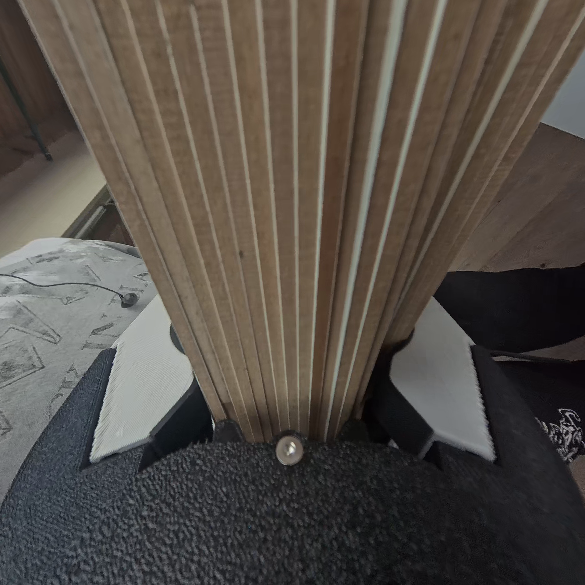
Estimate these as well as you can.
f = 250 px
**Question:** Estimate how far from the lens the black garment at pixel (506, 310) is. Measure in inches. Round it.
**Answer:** 17 in

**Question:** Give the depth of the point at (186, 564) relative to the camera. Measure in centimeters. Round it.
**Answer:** 4 cm

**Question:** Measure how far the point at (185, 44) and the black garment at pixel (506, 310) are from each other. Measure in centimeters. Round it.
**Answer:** 55 cm

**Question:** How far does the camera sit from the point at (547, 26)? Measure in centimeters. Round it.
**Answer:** 4 cm

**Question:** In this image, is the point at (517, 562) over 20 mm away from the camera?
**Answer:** yes

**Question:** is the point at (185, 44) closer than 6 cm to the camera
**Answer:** yes

